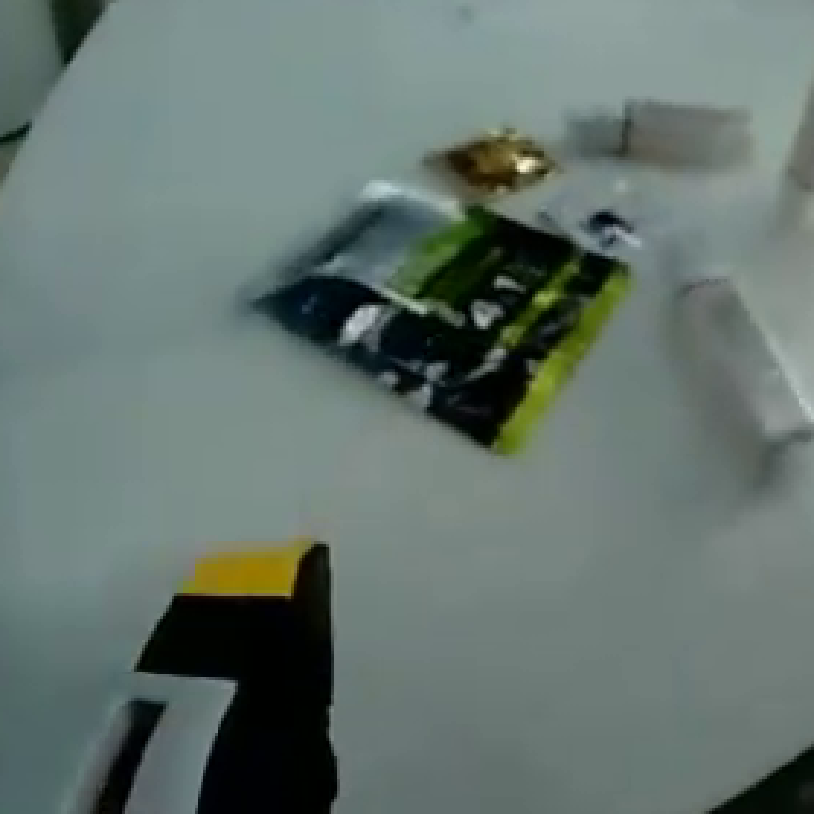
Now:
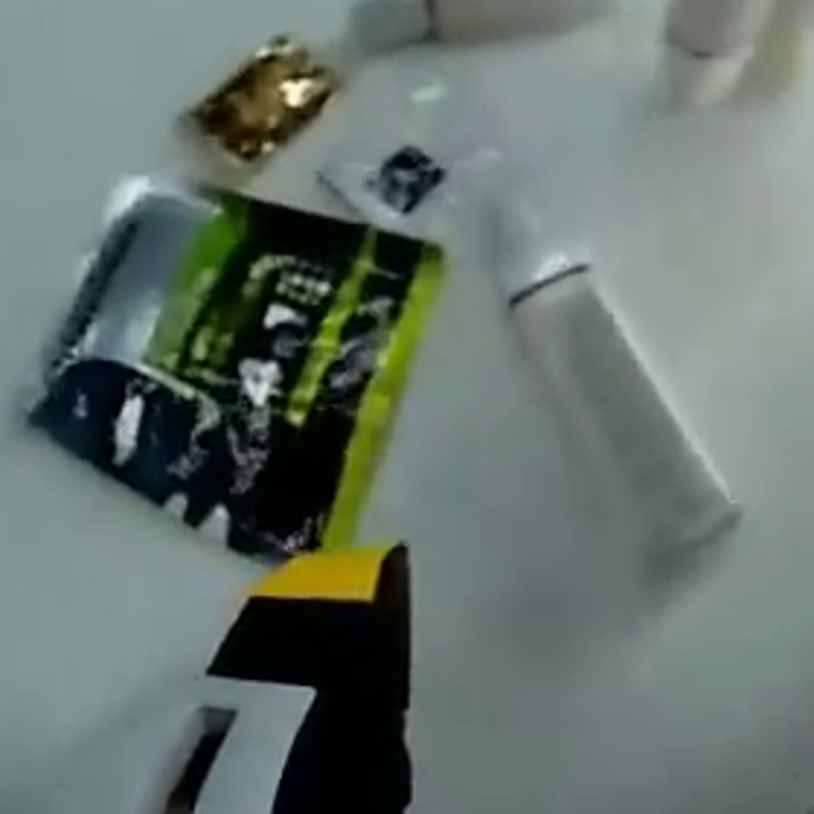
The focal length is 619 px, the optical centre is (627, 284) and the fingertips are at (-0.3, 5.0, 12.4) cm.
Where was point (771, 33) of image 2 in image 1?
out of view
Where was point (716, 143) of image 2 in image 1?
out of view
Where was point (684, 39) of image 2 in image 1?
[797, 174]
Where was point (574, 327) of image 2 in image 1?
[720, 310]
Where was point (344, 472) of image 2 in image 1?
[534, 382]
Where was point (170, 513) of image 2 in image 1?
[382, 383]
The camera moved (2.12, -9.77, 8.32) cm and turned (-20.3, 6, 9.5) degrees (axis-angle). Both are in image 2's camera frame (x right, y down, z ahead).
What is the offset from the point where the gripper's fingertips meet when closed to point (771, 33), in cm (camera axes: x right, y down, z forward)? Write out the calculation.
In image 1: out of view, so can't triangulate
Depth ≈ 24.2 cm
Right of the camera ≈ 6.1 cm
Down from the camera ≈ -10.7 cm
From the fingertips = (right, down, depth) − fingertips = (6.1, -10.7, 24.2) − (-0.3, 5.0, 12.4) = (6.4, -15.7, 11.8) cm
If I closed now, would that point be between the fingertips? no
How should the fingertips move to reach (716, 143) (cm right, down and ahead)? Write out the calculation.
In image 1: out of view, so can't triangulate
Depth ≈ 23.6 cm
Right of the camera ≈ 3.5 cm
Down from the camera ≈ -5.5 cm
From the fingertips = (right, down, depth) − fingertips = (3.5, -5.5, 23.6) − (-0.3, 5.0, 12.4) = (3.8, -10.5, 11.2) cm
If I closed now, would that point be between the fingertips? no
